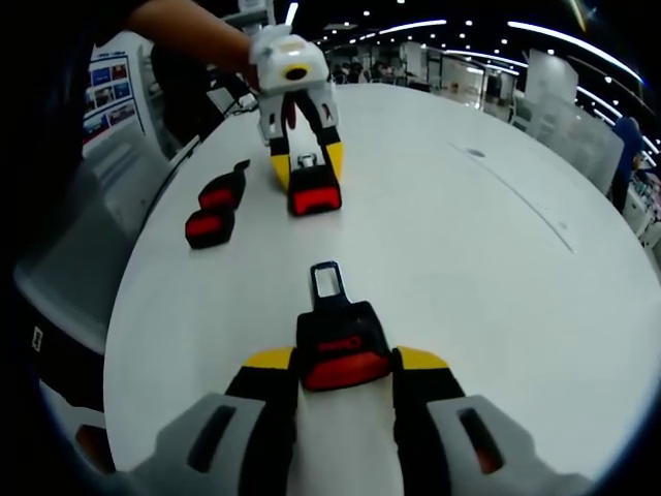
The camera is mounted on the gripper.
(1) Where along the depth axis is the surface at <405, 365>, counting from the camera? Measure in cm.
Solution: 8.5 centimetres.
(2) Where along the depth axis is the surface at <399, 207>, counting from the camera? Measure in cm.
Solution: 22.1 centimetres.
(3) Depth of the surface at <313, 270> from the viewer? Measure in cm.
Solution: 16.6 centimetres.
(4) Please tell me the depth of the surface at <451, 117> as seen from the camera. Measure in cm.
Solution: 53.8 centimetres.
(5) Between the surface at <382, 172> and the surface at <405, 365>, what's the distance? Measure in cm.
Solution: 24.8 centimetres.
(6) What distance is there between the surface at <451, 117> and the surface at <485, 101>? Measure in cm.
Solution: 546.7 centimetres.
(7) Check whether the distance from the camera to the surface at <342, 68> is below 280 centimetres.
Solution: No.
